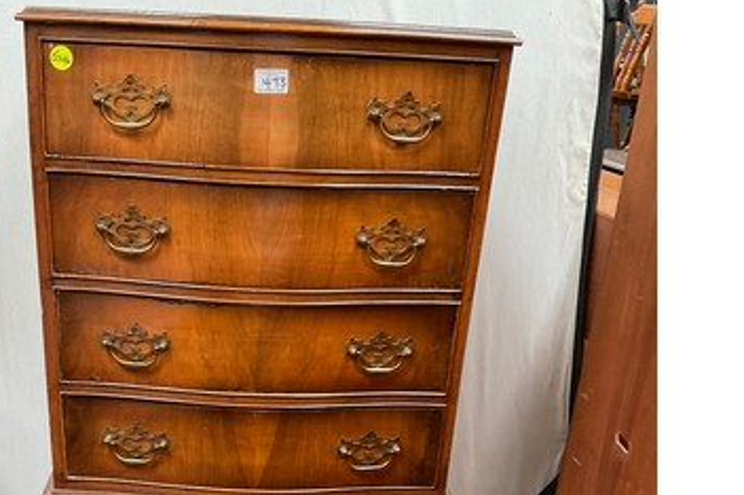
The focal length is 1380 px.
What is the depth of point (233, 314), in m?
1.80
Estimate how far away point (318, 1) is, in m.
2.07
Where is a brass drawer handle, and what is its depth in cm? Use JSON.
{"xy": [129, 102], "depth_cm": 168.5}
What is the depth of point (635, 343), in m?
2.02
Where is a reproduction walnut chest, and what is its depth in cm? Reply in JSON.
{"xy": [248, 422], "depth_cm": 186.1}
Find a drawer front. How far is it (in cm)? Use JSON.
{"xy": [265, 108], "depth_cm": 169.0}
